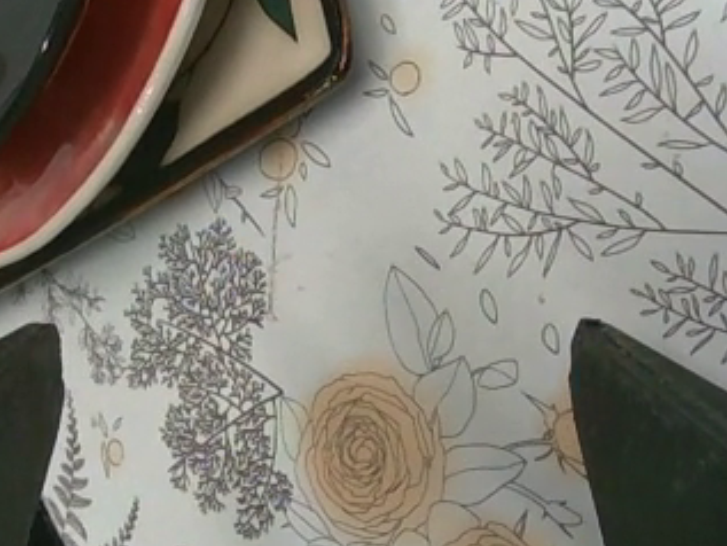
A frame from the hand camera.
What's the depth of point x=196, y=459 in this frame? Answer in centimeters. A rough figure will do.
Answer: 25 cm
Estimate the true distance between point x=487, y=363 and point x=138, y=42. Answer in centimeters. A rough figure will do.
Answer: 12 cm
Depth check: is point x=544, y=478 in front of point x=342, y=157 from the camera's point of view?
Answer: Yes
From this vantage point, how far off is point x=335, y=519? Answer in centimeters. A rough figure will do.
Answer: 22 cm
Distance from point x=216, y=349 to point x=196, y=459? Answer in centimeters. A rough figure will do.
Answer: 3 cm
